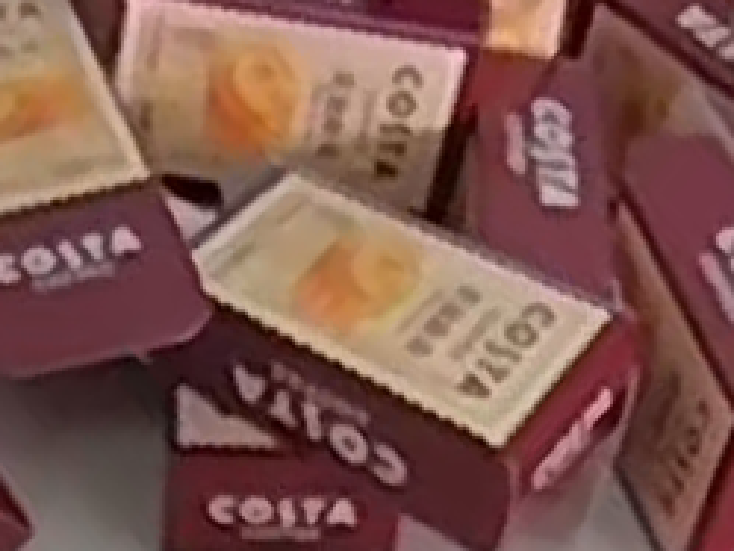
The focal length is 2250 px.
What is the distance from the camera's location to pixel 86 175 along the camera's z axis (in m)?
0.52

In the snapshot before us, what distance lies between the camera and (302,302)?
50.1cm

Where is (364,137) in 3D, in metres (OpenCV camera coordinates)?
(-0.001, -0.036, 0.583)

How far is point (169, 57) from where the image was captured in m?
0.57

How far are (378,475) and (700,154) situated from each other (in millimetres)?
152

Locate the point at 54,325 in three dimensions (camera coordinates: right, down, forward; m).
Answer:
(-0.069, 0.011, 0.494)

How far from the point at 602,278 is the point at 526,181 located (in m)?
0.04

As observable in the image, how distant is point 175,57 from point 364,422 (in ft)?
0.42

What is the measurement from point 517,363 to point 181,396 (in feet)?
0.27

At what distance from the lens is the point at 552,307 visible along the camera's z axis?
505mm

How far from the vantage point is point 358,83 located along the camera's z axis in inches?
22.66

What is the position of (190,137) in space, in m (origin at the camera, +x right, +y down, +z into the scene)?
(-0.046, -0.036, 0.586)

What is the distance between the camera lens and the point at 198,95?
578 millimetres

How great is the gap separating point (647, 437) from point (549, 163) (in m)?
0.08

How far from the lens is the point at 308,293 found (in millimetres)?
503

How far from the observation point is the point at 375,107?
57.9cm

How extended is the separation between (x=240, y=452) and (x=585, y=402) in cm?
8.0

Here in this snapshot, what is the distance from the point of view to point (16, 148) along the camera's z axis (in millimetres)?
531
